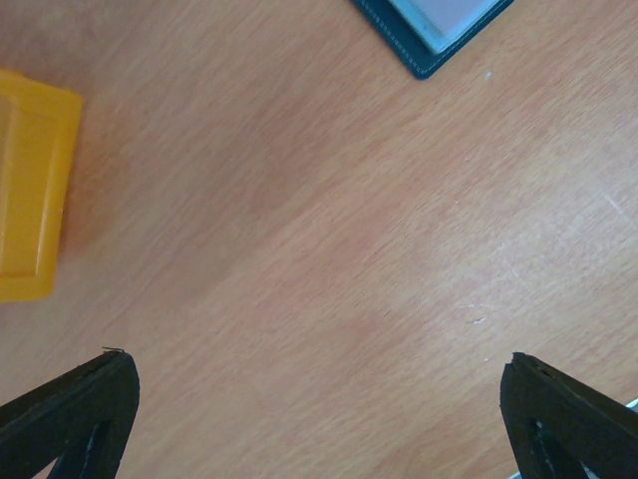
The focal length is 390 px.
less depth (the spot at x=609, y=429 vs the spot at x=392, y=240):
spot at x=609, y=429
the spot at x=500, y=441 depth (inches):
10
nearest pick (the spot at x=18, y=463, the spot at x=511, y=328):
spot at x=18, y=463
